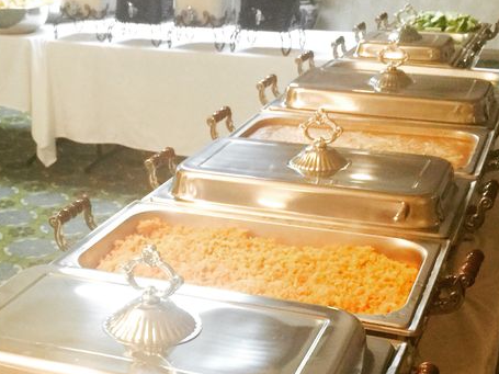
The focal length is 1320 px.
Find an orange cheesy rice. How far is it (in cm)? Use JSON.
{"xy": [273, 265], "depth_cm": 190.6}
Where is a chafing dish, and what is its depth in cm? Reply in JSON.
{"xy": [291, 236], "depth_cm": 198.3}
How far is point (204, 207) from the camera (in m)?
2.049
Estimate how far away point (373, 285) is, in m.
1.853
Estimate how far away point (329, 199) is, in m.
2.008
